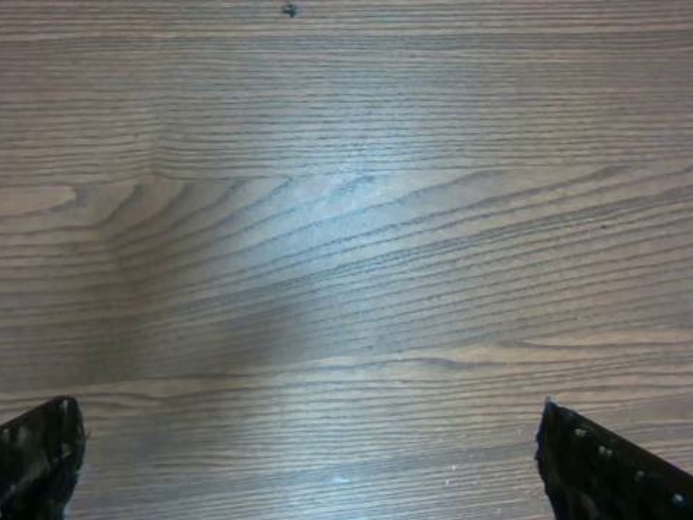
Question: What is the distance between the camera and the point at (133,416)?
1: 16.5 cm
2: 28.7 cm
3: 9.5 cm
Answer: 2

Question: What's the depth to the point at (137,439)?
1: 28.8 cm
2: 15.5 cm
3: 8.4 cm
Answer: 1

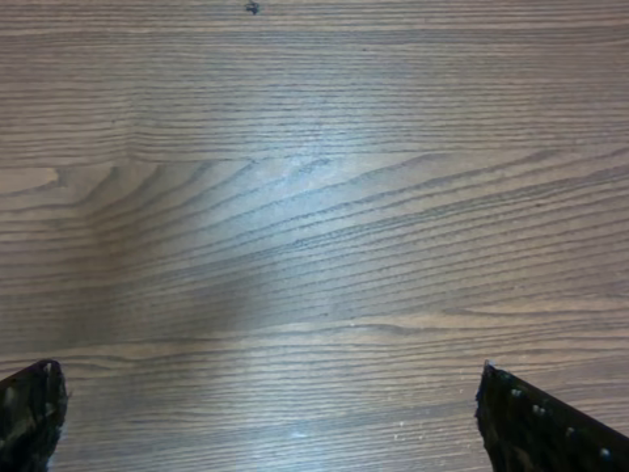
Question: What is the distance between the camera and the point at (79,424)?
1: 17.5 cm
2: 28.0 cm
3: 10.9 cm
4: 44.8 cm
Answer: 2

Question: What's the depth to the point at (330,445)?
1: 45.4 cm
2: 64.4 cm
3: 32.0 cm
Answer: 3

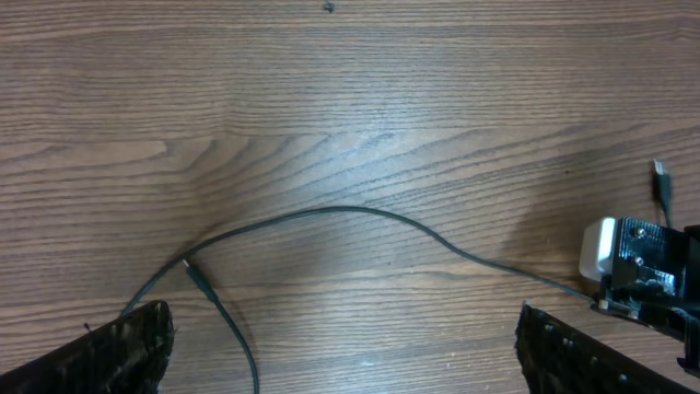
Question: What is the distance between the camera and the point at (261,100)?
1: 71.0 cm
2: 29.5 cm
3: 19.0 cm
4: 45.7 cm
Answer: 2

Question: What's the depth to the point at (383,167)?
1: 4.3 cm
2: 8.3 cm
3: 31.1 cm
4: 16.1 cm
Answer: 3

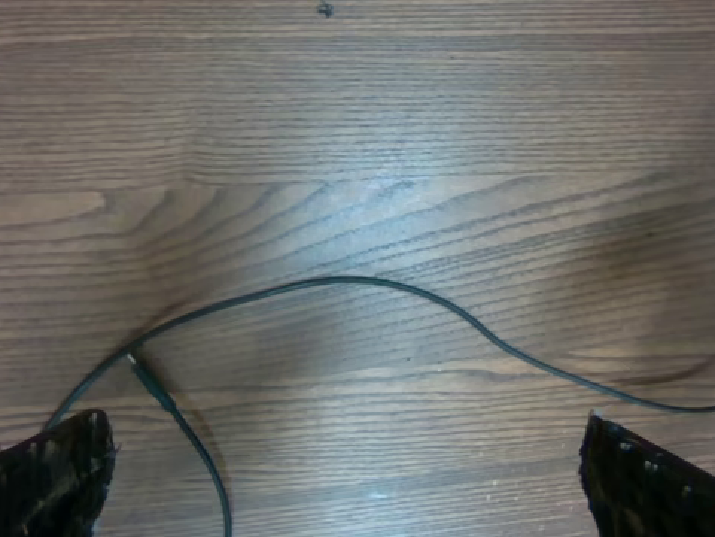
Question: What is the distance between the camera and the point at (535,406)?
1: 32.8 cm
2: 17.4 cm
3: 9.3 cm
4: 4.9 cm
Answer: 1

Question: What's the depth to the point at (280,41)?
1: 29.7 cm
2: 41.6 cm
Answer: 1

